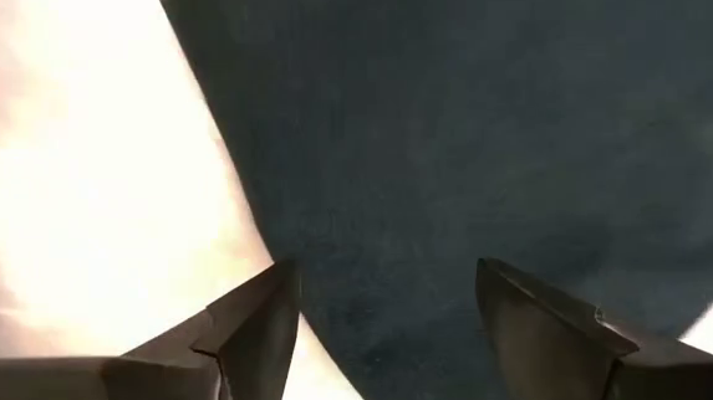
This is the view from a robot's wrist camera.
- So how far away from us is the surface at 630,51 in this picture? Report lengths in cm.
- Roughly 18.5 cm from the viewpoint.
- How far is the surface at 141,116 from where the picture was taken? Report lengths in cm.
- Roughly 13.6 cm from the viewpoint.
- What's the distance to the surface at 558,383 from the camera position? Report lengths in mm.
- I'd say 71 mm.
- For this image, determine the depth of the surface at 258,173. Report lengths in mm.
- 152 mm.
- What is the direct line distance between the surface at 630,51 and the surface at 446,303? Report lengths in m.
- About 0.143 m, straight-line.
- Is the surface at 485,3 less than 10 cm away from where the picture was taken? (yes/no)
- No.
